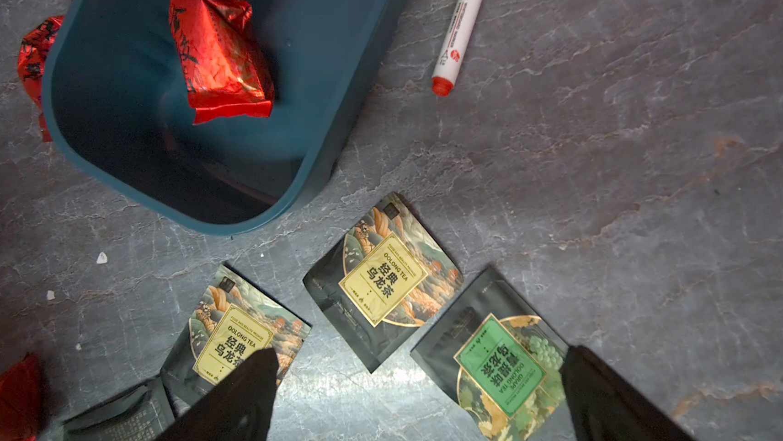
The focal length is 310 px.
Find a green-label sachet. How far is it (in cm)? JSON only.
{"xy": [500, 360], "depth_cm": 20.6}
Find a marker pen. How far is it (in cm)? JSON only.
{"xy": [467, 5], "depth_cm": 20.9}
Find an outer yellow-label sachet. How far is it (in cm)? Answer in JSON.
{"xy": [239, 342], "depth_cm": 21.9}
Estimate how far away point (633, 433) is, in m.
0.07
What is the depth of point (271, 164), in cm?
22.6
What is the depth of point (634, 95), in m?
0.21
